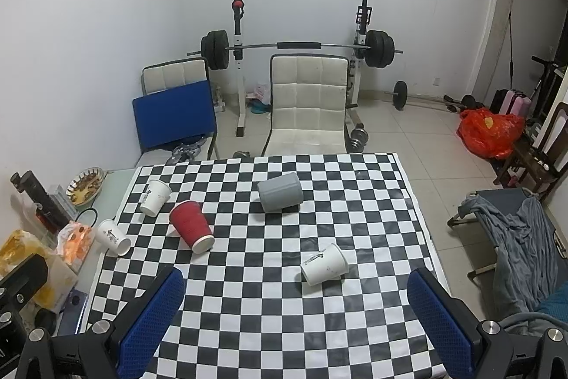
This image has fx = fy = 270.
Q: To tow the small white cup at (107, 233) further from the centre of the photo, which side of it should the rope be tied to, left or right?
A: left
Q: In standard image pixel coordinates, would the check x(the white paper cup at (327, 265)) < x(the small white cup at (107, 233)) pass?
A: no
